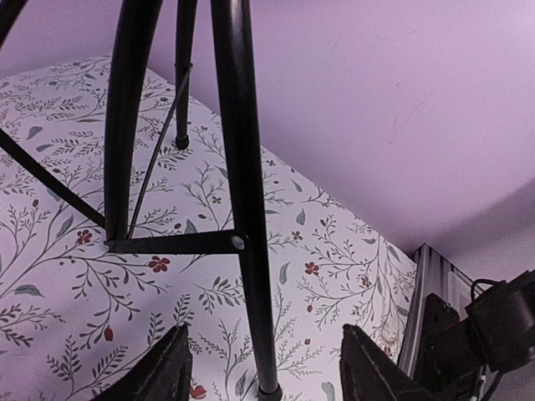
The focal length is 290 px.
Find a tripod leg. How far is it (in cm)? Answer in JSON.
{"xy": [231, 18], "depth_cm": 7.9}
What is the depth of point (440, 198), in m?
0.397
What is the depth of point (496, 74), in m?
0.275
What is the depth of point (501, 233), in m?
0.361
